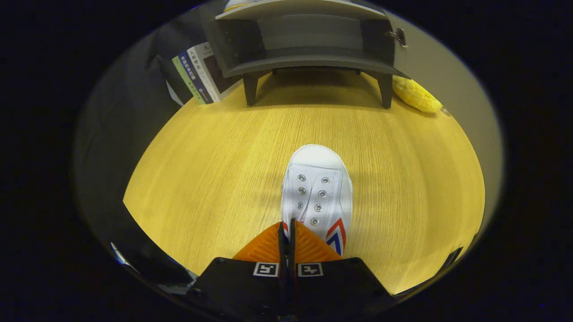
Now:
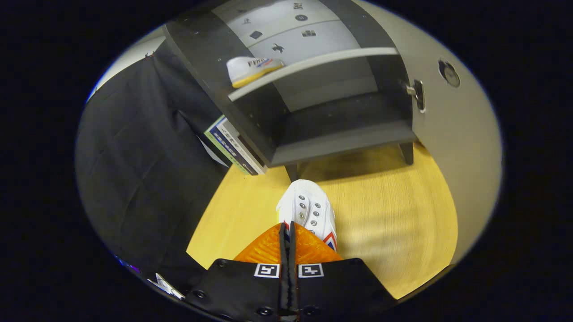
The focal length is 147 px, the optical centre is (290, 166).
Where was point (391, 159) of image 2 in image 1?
[365, 97]
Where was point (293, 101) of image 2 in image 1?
[271, 41]
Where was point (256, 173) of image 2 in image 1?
[211, 101]
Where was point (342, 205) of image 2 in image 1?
[304, 127]
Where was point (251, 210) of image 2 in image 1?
[193, 136]
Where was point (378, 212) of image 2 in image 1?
[349, 138]
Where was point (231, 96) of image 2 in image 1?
[217, 16]
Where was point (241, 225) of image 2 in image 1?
[179, 153]
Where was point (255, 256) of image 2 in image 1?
on the gripper
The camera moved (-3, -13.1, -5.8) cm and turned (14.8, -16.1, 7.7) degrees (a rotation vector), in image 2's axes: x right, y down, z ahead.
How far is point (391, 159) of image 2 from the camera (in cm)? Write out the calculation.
In image 1: (365, 97)
Lens distortion: too large to triangulate
Estimated depth ~ 33.6 cm
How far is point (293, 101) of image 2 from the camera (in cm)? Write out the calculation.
In image 1: (271, 41)
Lens distortion: too large to triangulate
Estimated depth ~ 52.9 cm
